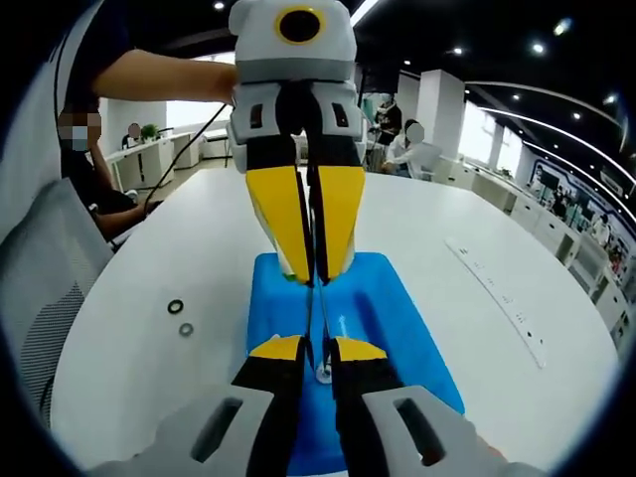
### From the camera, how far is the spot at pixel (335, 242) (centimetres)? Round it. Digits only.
8

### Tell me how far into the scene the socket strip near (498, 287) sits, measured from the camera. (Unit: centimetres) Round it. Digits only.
24

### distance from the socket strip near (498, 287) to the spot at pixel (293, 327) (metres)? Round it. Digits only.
0.32

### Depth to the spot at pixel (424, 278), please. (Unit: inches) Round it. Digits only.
10

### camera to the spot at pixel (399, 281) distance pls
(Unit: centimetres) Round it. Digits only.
17

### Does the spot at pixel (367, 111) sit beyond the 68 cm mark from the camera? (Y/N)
Y

